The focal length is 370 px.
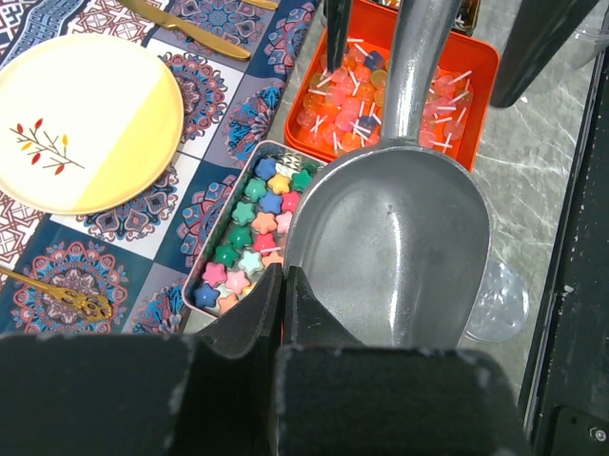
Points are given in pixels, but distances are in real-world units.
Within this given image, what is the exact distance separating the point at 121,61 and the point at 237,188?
210mm

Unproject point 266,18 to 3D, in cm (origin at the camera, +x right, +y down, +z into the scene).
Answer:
(-4.3, -25.5, 44.4)

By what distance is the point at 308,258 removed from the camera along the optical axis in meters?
0.163

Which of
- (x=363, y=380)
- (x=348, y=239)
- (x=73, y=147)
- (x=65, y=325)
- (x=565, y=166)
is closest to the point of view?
(x=363, y=380)

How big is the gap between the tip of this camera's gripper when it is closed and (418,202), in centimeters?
6.3

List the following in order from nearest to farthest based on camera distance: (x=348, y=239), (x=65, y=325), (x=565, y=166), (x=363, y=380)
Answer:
(x=363, y=380) → (x=348, y=239) → (x=65, y=325) → (x=565, y=166)

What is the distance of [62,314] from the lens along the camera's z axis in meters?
0.353

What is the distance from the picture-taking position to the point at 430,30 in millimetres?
123

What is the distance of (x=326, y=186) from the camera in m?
0.139

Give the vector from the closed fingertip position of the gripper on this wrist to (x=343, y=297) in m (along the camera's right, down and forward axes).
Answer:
(0.025, 0.014, 0.027)

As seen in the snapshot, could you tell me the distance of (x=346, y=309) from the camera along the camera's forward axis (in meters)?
0.176

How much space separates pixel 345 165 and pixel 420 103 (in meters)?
0.035

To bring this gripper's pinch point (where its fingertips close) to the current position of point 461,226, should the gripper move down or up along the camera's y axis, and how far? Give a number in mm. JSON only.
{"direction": "up", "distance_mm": 19}

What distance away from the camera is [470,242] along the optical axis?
151 mm

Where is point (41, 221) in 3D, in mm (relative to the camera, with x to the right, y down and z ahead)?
(-264, -9, 372)

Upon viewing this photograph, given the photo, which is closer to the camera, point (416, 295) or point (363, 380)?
point (363, 380)

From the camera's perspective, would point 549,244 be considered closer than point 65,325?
No

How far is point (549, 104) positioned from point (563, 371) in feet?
1.003

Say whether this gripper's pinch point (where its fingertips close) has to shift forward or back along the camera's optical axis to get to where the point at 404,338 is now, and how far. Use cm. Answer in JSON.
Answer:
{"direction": "forward", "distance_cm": 2.7}

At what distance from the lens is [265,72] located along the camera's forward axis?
1.382 feet

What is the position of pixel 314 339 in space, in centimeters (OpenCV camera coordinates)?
(0.2, 2.3, 7.7)

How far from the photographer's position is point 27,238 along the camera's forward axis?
367 millimetres

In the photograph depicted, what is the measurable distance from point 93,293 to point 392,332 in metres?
0.306

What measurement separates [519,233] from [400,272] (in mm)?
295

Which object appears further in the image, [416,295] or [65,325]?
[65,325]

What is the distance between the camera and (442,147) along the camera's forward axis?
0.410 m

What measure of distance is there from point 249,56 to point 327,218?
338 millimetres
